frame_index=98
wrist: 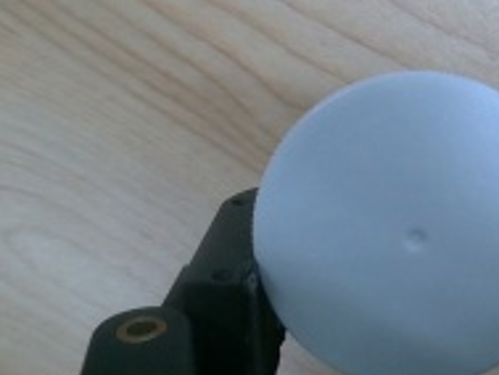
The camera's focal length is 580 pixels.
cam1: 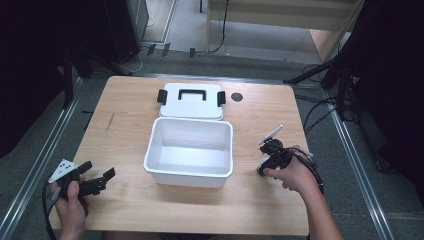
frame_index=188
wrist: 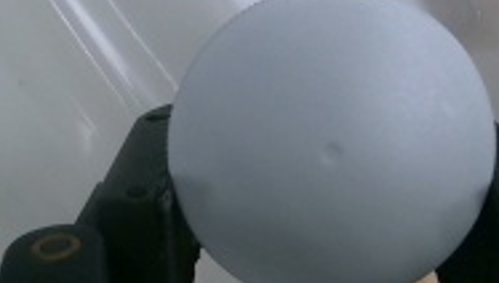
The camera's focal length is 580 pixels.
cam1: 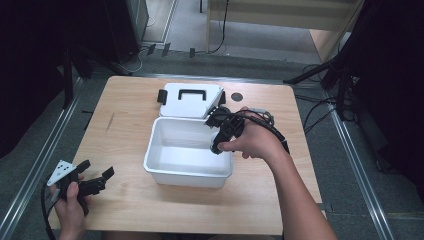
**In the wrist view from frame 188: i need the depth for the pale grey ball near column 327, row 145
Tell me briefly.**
About 7.5 centimetres from the camera.

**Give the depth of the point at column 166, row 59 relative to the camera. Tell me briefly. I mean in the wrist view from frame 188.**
25.0 centimetres or so.

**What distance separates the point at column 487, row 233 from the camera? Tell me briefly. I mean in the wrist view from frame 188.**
Approximately 7.8 centimetres.

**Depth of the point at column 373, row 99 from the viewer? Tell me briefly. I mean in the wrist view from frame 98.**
Estimated at 7.2 centimetres.

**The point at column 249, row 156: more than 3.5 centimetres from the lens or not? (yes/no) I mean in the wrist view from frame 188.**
Yes.

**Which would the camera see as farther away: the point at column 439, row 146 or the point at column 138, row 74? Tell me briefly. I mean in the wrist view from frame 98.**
the point at column 138, row 74

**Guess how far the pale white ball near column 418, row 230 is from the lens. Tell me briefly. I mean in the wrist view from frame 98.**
7.1 centimetres, roughly.

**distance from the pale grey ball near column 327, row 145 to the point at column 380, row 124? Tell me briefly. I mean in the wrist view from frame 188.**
Roughly 0.7 centimetres.

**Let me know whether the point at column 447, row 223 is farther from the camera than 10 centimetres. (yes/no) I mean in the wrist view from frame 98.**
No.

